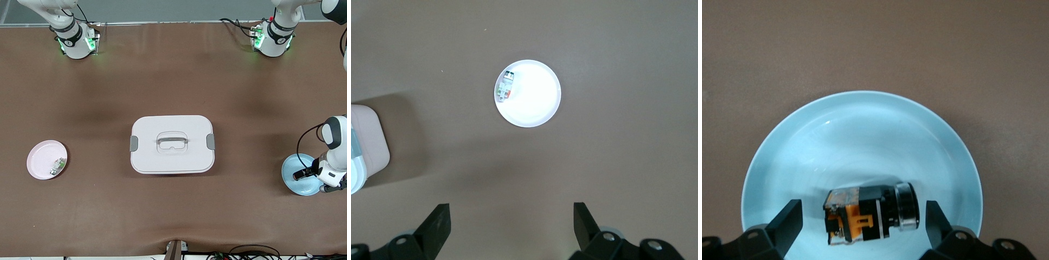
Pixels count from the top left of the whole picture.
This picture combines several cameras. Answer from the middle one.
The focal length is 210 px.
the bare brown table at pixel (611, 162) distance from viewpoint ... 615mm
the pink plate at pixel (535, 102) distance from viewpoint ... 595mm
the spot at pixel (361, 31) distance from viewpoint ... 581mm
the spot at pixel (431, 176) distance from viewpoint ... 635mm
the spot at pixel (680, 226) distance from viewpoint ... 638mm
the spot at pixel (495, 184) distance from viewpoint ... 634mm
